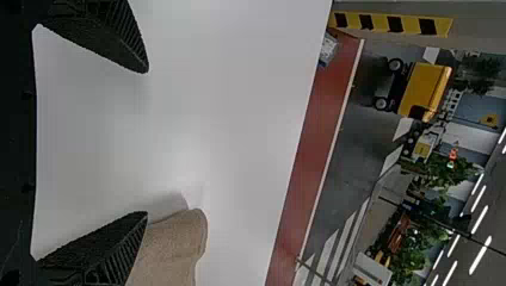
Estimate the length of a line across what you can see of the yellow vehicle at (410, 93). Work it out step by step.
Physical size: about 71.6 cm
Edge pixels: (404, 116), (419, 62)
Size in the image = sqrt((419 - 404)^2 + (116 - 62)^2) = 56 px
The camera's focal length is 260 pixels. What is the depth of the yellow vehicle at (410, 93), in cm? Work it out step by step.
Distance from the camera = focal length * physical size / size in the image = 260 * 71.6 / 56 = 332.4 cm
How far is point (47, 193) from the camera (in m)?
0.206
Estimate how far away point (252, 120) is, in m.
0.378
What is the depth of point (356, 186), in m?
4.624
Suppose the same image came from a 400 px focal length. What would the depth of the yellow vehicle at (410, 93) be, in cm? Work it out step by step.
Distance from the camera = focal length * physical size / size in the image = 400 * 71.6 / 56 = 511.4 cm
